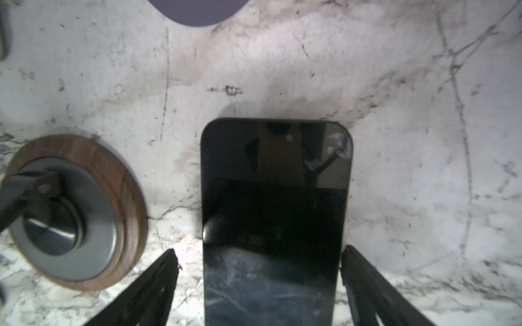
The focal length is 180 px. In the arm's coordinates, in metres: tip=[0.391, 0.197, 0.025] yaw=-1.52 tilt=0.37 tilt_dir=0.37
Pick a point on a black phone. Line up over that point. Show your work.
Black phone: pixel (276, 198)
Where the gripper would land: (252, 257)
Gap right in the image ≈ 0.012 m
Gap up in the image ≈ 0.032 m
Image right, in the arm's axes = (cos(yaw), sin(yaw)) = (cos(-1.52), sin(-1.52)) = (0.051, -0.999)
Image up, in the arm's axes = (-sin(yaw), cos(yaw)) = (0.999, 0.051)
Move = gap right * image right + gap up * image up = 0.012 * (0.051, -0.999) + 0.032 * (0.999, 0.051) = (0.033, -0.010) m
New position = tip + move = (0.391, 0.197) + (0.033, -0.010) = (0.424, 0.187) m
Length of the move = sqrt(0.033^2 + (-0.010)^2) = 0.034 m
Lined up to begin with (within 0.02 m)? 0.034 >= 0.02, so no
